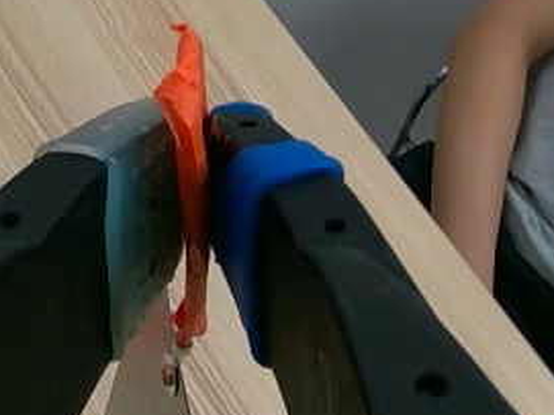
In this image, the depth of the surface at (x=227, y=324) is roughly forty-four centimetres.
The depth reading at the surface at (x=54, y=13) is fifty-one centimetres.
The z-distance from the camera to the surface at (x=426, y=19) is one hundred three centimetres.
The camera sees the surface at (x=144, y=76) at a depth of fifty-two centimetres.
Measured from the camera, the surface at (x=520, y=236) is seventy-six centimetres away.
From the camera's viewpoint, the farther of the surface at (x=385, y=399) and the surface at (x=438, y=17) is the surface at (x=438, y=17).
